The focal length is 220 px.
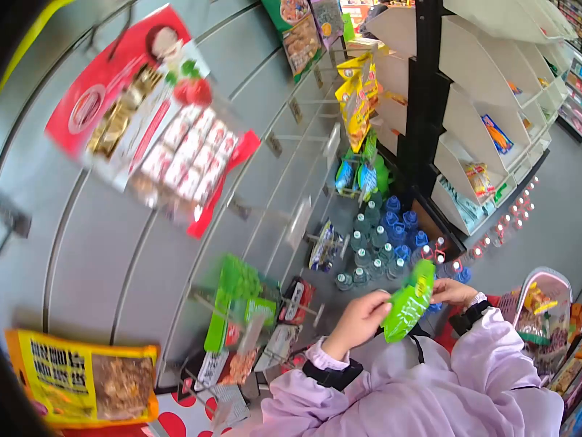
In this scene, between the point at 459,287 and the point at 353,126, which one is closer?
the point at 459,287

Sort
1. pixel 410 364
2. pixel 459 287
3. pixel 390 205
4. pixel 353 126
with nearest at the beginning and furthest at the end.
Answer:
1. pixel 410 364
2. pixel 459 287
3. pixel 353 126
4. pixel 390 205

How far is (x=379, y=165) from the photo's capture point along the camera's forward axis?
109.9 cm

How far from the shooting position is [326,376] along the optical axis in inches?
10.80

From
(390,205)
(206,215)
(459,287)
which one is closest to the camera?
(206,215)

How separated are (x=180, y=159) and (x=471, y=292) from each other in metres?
0.55

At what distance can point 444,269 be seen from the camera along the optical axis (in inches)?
37.98

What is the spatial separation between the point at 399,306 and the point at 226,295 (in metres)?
0.28

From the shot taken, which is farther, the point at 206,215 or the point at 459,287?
the point at 459,287

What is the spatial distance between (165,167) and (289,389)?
1.077ft

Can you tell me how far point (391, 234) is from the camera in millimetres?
1137

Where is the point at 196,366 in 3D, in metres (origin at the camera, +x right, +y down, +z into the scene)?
(-0.172, 0.255, 0.304)

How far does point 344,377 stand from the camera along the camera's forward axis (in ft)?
0.96

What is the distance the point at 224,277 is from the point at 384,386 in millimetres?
317

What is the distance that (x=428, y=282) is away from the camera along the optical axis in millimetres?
337

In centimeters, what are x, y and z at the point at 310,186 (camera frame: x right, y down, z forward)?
(5.0, -8.2, 57.7)

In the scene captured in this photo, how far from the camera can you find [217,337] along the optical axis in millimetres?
305

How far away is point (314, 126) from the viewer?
504mm

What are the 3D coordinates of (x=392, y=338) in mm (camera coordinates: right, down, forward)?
(173, 214, 325)

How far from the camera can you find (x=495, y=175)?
0.65m

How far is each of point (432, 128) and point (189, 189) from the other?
753mm

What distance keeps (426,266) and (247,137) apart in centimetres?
35.2
